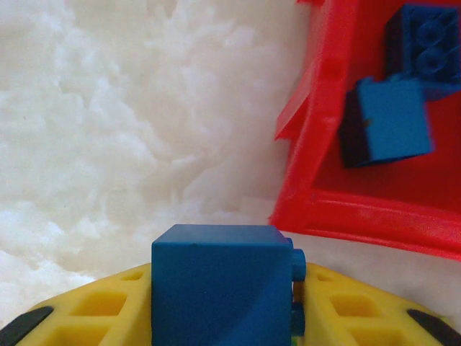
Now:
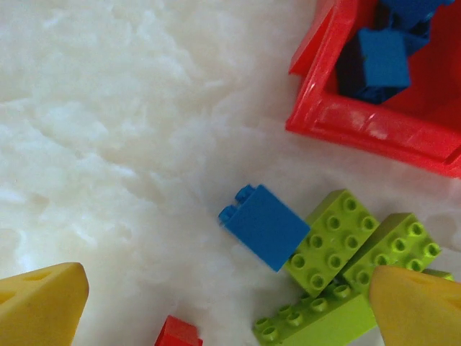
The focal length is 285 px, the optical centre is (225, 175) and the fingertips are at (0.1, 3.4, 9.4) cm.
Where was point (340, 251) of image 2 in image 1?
out of view
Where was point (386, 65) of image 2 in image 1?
[398, 128]
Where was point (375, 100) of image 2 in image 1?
[387, 161]
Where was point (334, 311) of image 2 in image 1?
out of view
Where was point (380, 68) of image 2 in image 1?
[390, 134]
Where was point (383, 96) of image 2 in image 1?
[397, 158]
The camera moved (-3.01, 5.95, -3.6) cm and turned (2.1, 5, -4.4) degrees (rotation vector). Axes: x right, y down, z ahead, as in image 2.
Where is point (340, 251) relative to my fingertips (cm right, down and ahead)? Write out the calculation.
In image 1: out of view, so can't triangulate
Depth by eye ~ 17.1 cm
Right of the camera = (x - centre x) * depth / focal length = (340 - 225) * 17.1 / 285 = 6.9 cm
Down from the camera = (y - centre y) * depth / focal length = (251 - 175) * 17.1 / 285 = 4.6 cm
Offset = (right, down, depth) - fingertips = (6.9, 4.6, 17.1) - (0.1, 3.4, 9.4) = (6.8, 1.2, 7.7) cm
Between the fingers? no
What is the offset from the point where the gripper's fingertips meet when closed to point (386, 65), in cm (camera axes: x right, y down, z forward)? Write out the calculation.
In image 1: (398, 128)
Lens distortion: small
Corrected for the turn = (398, 128) rotated by (-2.1, -5, 4.4) degrees = (367, 152)
Parallax in y = 152 - 65 = 87 px
Pixels from centre = 152 - 175 = -23 px
Depth = (focal length * move down - pixels from centre * move ahead) / parallax = (285 * 5.95 - (-23) * (-3.6)) / 87 = (1695.75 - 82.8) / 87 = 1612.95 / 87 = 18.5 cm
Right of the camera ~ 10.6 cm
Down from the camera ~ -7.3 cm
Offset = (right, down, depth) - fingertips = (10.6, -7.3, 18.5) - (0.1, 3.4, 9.4) = (10.5, -10.7, 9.1) cm
Between the fingers? no
